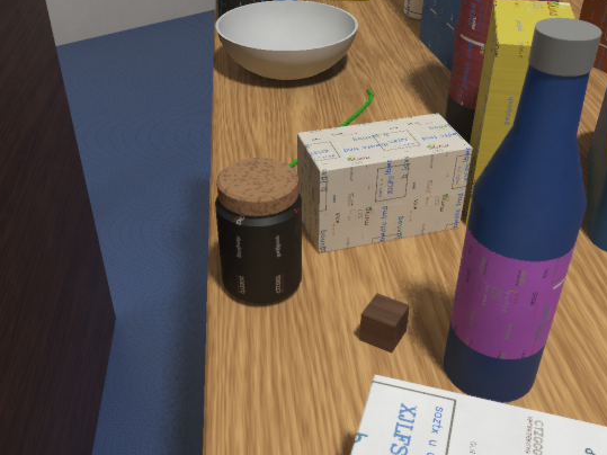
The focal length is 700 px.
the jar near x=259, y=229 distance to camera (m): 0.467
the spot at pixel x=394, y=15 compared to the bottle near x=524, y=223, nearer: bottle near x=524, y=223
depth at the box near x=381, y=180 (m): 0.538
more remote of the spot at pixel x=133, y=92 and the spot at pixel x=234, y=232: spot at pixel x=133, y=92
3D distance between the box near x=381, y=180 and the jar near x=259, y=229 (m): 0.120
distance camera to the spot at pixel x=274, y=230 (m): 0.471
